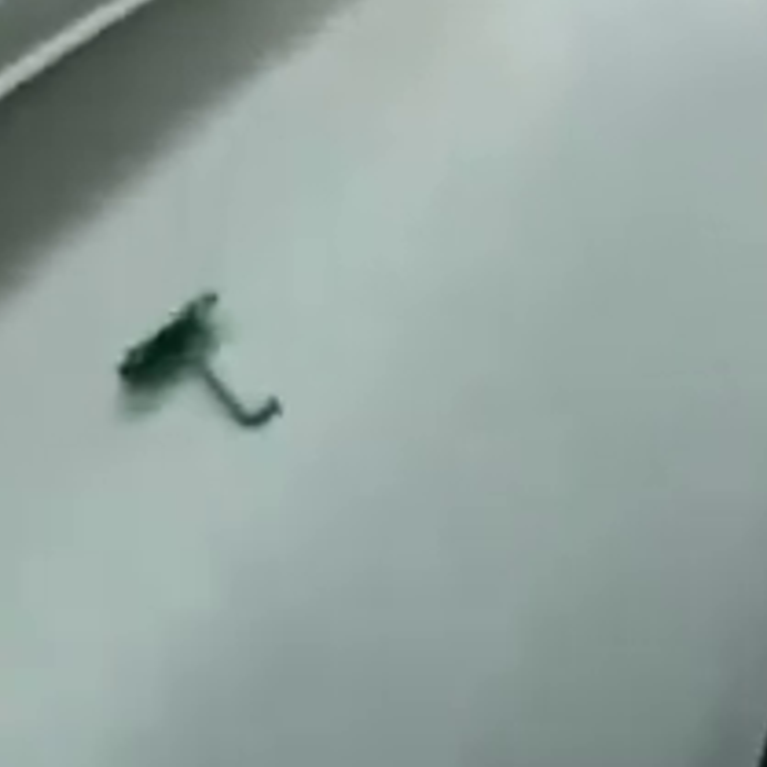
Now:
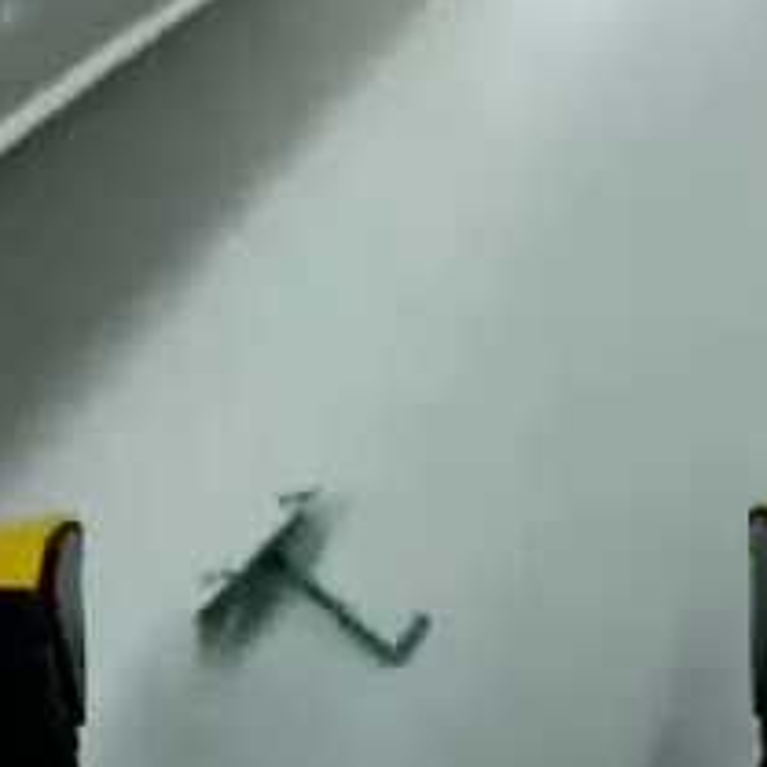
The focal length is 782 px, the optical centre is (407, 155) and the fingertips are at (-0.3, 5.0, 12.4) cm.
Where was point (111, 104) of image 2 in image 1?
[85, 71]
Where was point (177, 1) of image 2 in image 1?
out of view
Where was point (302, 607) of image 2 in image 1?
[193, 382]
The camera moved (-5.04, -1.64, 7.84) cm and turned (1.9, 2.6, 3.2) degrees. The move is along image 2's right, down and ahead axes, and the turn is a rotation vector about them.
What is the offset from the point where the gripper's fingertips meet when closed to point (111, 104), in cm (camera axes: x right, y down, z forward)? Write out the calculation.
Match in image 1: (85, 71)
Lens distortion: too large to triangulate
Depth by eye ~ 27.1 cm
Right of the camera ~ -10.8 cm
Down from the camera ~ -1.9 cm
From the fingertips = (right, down, depth) - fingertips = (-10.8, -1.9, 27.1) - (-0.3, 5.0, 12.4) = (-10.5, -6.9, 14.7) cm
Is that point where the fingertips would close? no
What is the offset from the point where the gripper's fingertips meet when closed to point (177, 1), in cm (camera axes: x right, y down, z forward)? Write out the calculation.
Match in image 1: out of view, so can't triangulate
Depth by eye ~ 31.7 cm
Right of the camera ~ -9.7 cm
Down from the camera ~ -6.5 cm
From the fingertips = (right, down, depth) - fingertips = (-9.7, -6.5, 31.7) - (-0.3, 5.0, 12.4) = (-9.4, -11.5, 19.3) cm
Is that point where the fingertips would close? no
